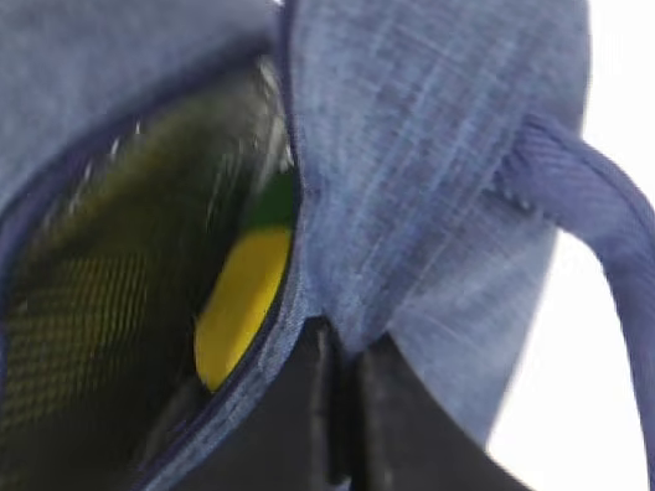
> Which one's further back, the point at (423, 411) or the point at (653, 98)?
point at (653, 98)
> For my depth test, please say which of the point at (388, 351) and the point at (597, 311) is the farther object.
point at (597, 311)
> If you measured straight from the point at (597, 311) to the point at (653, 98) with a ruler, what would you get (mm)? Digits only.
112
> In this picture, how far from the camera is the point at (249, 439) (mm)? Digits only.
79
> Distance of the point at (557, 412) from camera < 230 millimeters?
no
> Find the distance between the point at (414, 399) and the camera. Use mm. Digits only.
88
> how far away is the point at (423, 411) from the point at (414, 399)
Use mm. Digits only.
3
